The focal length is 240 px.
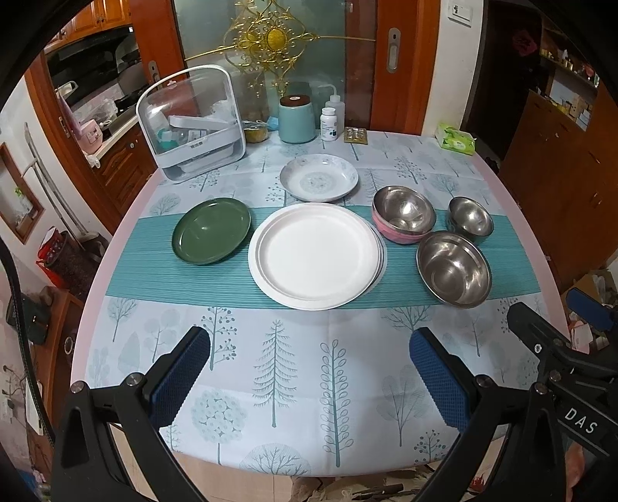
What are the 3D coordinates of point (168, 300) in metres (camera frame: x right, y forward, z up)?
(-0.256, 0.382, -0.071)

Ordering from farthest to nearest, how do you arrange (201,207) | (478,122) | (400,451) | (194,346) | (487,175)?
(478,122)
(487,175)
(201,207)
(400,451)
(194,346)

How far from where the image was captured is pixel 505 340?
30.4 cm

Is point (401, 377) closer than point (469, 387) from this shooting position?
No

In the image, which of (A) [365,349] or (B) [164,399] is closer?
(B) [164,399]

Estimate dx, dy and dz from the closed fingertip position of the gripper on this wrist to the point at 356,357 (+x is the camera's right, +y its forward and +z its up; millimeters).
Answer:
(71, 191, -105)

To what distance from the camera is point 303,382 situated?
30.4 cm

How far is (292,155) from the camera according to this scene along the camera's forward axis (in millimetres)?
612

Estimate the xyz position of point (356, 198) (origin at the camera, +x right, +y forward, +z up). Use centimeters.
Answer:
(10.7, 50.3, 13.9)

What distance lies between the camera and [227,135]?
525mm

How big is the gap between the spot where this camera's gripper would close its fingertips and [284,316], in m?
0.24

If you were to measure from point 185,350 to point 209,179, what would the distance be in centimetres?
59.3

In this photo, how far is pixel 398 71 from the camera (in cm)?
52.4

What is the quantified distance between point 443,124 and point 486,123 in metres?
2.68

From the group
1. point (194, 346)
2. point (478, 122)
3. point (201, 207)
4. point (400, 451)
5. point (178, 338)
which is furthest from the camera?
point (478, 122)

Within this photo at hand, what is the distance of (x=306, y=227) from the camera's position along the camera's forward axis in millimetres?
462

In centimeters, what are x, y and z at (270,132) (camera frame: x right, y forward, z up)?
(-12.4, 70.9, 43.6)

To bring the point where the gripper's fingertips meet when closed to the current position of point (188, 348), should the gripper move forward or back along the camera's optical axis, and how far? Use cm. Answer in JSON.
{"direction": "back", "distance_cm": 4.1}

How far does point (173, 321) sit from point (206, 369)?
0.11 meters

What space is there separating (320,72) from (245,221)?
55.6 cm

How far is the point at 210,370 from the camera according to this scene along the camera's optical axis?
31.5 cm

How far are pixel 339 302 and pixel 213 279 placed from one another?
8.86 inches

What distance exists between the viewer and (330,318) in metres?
0.36

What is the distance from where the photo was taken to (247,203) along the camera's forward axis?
51.1 centimetres

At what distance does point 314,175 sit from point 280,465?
1.910 feet

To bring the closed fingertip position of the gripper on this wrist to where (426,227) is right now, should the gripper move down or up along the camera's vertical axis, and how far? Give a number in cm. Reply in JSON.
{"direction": "up", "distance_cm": 9.6}

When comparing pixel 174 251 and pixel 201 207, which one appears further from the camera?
pixel 201 207
